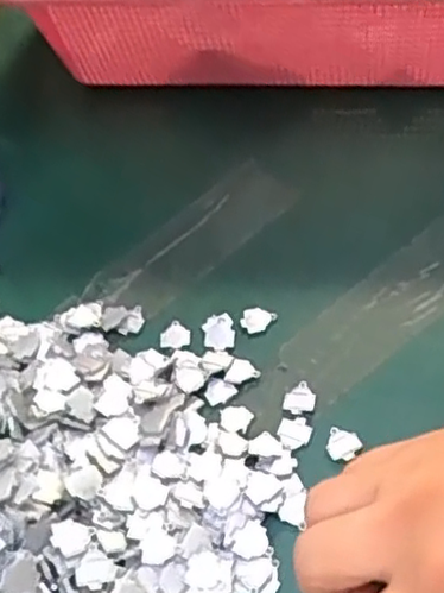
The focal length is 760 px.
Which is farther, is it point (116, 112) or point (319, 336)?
point (116, 112)

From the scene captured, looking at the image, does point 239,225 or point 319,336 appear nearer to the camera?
point 319,336

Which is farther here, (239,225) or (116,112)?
(116,112)

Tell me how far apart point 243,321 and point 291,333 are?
2.4 centimetres

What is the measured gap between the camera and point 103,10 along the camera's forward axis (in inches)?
16.74

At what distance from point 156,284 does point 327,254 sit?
0.09m

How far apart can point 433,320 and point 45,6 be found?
266 millimetres

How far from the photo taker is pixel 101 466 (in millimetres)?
305

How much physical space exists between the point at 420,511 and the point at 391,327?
5.58 inches

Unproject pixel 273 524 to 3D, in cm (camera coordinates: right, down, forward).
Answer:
(2.1, 9.2, 29.8)

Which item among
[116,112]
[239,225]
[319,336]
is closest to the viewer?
[319,336]

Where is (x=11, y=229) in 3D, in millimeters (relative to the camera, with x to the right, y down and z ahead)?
(-113, -35, 434)

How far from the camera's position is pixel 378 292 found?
14.51 inches

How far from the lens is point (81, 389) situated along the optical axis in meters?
0.34

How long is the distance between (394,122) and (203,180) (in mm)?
120

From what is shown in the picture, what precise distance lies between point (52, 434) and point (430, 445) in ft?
0.51

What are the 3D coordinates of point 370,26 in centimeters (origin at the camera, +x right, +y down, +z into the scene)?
(8.0, -14.2, 40.7)

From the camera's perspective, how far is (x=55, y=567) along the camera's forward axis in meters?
0.28

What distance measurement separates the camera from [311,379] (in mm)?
340

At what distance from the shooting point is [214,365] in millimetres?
351

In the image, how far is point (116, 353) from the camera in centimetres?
36.3

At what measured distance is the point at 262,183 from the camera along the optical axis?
0.42 meters

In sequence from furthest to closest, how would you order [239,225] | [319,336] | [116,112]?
[116,112]
[239,225]
[319,336]
